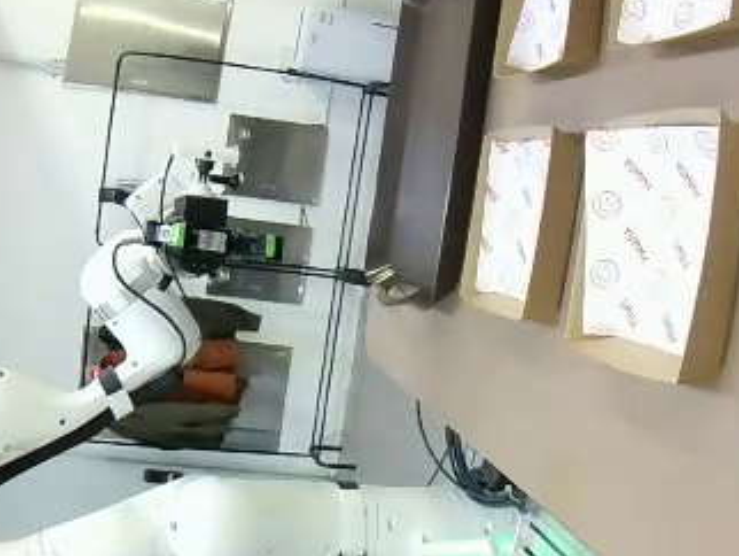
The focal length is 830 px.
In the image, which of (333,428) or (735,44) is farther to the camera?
(333,428)

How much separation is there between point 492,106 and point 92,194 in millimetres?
3717

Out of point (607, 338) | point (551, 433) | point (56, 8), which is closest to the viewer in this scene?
point (607, 338)

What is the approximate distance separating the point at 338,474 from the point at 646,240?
4.170m

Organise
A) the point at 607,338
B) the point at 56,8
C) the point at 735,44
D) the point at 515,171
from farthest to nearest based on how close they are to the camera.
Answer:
the point at 56,8, the point at 515,171, the point at 607,338, the point at 735,44

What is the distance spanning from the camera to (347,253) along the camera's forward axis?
14.757 feet

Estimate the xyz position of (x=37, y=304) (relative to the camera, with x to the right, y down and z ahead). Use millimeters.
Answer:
(-1716, 107, 4093)

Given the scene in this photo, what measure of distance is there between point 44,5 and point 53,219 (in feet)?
3.812

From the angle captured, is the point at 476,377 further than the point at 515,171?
Yes

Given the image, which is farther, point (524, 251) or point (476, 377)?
point (476, 377)

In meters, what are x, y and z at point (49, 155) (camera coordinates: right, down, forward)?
(-1.645, -0.671, 4.089)

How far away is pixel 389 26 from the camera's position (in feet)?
14.428

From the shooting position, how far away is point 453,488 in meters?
1.006

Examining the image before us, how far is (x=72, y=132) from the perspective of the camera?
4115 mm

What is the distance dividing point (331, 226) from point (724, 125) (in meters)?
4.098

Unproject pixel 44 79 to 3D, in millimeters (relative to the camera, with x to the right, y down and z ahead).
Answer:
(-1677, -1079, 4074)

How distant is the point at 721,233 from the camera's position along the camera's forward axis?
16.26 inches

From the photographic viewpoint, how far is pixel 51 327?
13.496 feet

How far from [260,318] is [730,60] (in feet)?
13.176

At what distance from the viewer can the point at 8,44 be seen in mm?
4020

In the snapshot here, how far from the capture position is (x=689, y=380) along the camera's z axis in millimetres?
420

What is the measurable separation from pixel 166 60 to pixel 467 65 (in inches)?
147.26

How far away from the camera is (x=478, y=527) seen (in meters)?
0.957
